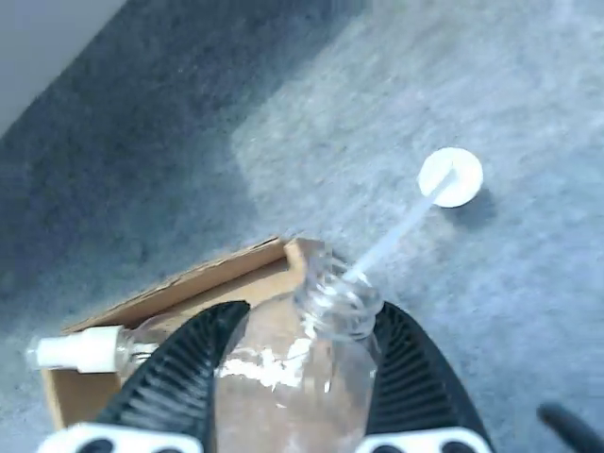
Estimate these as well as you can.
- Camera-wise, the surface at (146, 138) or the surface at (465, 377), which is closer?
- The surface at (465, 377) is nearer the lens.
- Let me know the depth of the surface at (242, 170).
- Roughly 234 millimetres from the viewpoint.
- Range to the surface at (545, 150)?
- About 190 millimetres.
- Between the surface at (458, 78) and the surface at (104, 280), what's closest to the camera?
- The surface at (458, 78) sits closer.
- Estimate the camera's range to the surface at (56, 172).
- Around 274 millimetres.
